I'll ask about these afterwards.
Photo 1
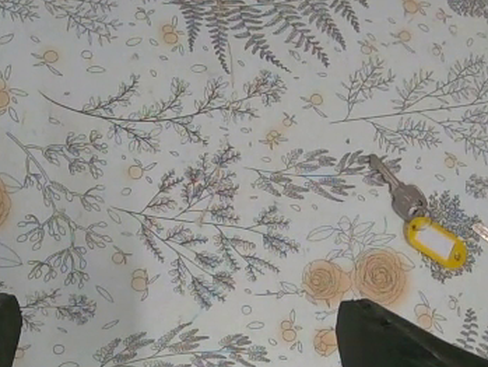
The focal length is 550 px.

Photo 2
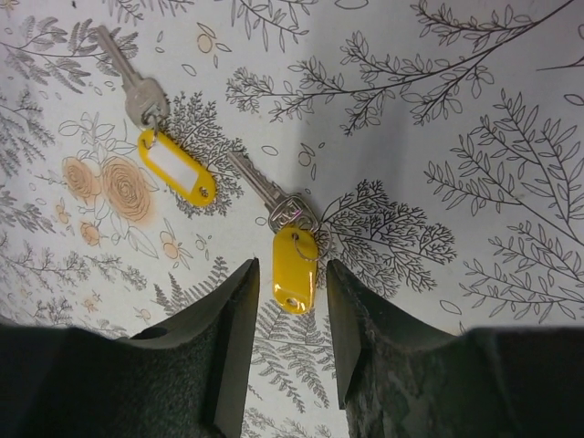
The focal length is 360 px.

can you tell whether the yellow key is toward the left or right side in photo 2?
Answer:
left
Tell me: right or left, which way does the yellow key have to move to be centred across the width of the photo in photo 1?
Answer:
left
